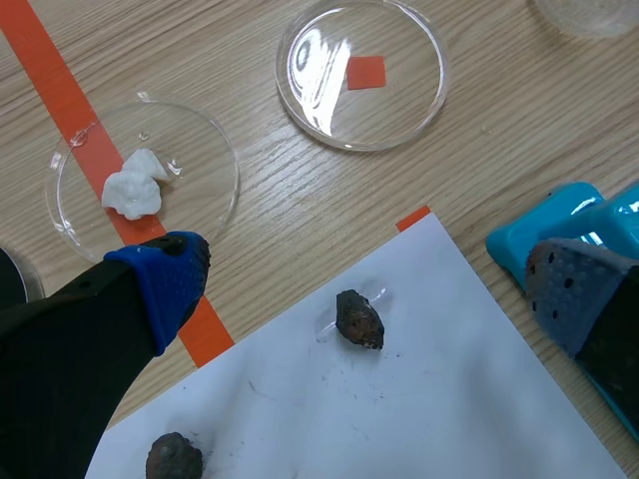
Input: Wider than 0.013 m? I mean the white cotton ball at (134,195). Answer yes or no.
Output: Yes
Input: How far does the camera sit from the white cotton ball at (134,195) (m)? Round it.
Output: About 0.18 m
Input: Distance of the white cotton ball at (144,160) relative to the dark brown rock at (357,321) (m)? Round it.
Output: About 0.13 m
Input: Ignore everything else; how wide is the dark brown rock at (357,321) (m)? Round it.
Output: About 0.02 m
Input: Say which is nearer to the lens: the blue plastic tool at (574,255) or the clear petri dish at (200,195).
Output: The blue plastic tool
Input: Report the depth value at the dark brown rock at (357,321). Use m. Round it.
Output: About 0.17 m
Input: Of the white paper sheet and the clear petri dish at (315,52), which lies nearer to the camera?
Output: The white paper sheet
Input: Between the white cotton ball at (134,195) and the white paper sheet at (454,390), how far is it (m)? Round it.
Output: About 0.18 m
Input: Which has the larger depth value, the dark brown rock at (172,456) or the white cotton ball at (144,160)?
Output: The white cotton ball
